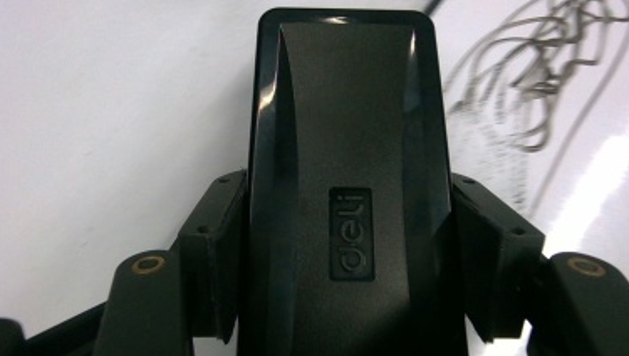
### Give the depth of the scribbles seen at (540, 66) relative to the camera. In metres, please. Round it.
0.13 m

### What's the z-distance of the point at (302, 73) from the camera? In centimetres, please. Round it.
9 cm

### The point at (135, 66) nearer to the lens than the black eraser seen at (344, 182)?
no

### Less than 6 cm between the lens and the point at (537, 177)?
no

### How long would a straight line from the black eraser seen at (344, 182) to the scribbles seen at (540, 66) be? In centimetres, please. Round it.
10 cm

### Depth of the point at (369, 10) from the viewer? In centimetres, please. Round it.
9 cm

